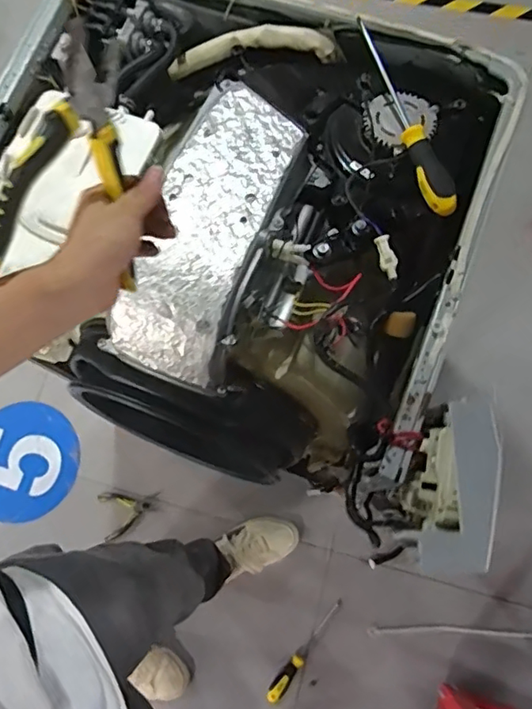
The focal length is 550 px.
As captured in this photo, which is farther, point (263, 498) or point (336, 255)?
point (263, 498)

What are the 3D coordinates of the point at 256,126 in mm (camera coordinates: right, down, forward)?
(-10, -249, 595)

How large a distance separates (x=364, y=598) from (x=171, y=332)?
92.1 centimetres

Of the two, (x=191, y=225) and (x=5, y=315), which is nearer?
(x=5, y=315)

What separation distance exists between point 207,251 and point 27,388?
95.7 cm

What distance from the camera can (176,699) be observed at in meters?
1.184

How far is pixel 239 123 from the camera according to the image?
598 millimetres

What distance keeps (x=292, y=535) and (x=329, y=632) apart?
0.225m

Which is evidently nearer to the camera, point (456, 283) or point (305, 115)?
point (456, 283)

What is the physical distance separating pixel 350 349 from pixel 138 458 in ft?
2.620

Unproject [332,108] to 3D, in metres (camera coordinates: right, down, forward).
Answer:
(0.078, -0.287, 0.634)

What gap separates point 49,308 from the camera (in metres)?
0.386

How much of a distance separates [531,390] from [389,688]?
0.740 m

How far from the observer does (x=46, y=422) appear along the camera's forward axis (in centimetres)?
132.2

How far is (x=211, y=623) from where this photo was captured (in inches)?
48.39

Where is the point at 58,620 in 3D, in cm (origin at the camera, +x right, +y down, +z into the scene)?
(-16.9, 21.7, 44.4)

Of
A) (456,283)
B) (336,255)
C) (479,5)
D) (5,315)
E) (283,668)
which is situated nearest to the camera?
(5,315)

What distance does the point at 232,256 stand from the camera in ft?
1.789

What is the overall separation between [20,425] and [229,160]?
100.1 centimetres

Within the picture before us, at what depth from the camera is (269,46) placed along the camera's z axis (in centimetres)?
64.4

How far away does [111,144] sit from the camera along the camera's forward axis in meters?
0.404

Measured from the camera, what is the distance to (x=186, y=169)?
586 millimetres

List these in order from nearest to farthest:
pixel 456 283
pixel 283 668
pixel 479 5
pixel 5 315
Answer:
pixel 5 315 < pixel 456 283 < pixel 283 668 < pixel 479 5
